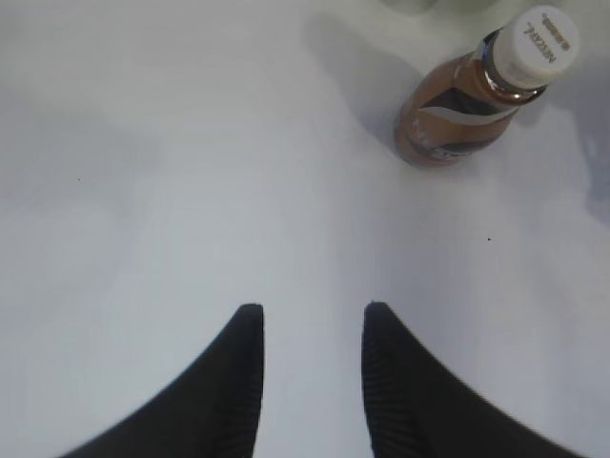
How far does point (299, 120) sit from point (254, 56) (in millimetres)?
60

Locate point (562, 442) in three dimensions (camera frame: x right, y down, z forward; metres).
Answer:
(0.191, 0.170, 0.351)

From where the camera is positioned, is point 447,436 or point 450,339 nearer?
point 447,436

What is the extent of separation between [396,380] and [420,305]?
282mm

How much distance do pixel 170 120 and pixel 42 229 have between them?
12.2 cm

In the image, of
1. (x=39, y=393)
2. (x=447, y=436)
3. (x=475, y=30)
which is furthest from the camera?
(x=475, y=30)

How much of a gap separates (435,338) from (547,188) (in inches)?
5.68

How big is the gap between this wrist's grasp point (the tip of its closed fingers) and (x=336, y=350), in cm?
24.0

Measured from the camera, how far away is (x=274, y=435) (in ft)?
1.123

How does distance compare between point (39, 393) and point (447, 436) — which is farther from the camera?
point (39, 393)

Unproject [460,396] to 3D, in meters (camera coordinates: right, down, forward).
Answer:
(0.025, 0.030, 0.077)

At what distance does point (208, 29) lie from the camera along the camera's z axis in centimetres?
36.2

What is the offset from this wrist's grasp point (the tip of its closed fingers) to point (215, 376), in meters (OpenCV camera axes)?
(-0.018, -0.003, -0.037)

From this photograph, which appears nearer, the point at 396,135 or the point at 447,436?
the point at 447,436

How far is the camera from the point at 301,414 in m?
0.344

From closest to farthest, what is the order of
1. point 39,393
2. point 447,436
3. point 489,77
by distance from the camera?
point 447,436 → point 489,77 → point 39,393

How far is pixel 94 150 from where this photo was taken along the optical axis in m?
0.351

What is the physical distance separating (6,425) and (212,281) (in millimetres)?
175

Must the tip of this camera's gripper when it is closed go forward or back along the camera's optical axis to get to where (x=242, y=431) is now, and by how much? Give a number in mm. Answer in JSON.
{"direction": "back", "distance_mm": 31}

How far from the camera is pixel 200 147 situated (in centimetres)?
35.5

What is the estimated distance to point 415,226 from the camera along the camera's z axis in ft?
1.174

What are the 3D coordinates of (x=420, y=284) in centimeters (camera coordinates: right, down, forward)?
(8.7, 5.4, 35.5)

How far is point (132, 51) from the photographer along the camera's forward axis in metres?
0.358

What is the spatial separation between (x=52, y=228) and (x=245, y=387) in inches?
12.16

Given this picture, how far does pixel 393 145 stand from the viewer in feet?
1.187

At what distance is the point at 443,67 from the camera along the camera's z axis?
27.6 centimetres

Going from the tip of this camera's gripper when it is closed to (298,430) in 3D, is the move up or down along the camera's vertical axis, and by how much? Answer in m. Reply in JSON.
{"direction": "down", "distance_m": 0.126}
